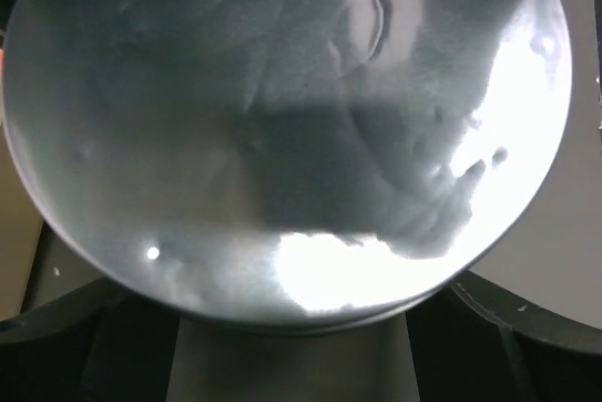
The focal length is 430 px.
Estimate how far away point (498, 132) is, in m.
0.060
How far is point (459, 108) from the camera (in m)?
0.061
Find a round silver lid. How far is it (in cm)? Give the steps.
Location: (282, 122)
Endpoints: (6, 127), (562, 127)
Apparent span = 562 - 6 = 556 px
True span ≈ 7.9 cm
Distance from the camera = focal length × true span / apparent span = 430 × 7.9 / 556 = 6.1 cm
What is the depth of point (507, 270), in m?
0.147
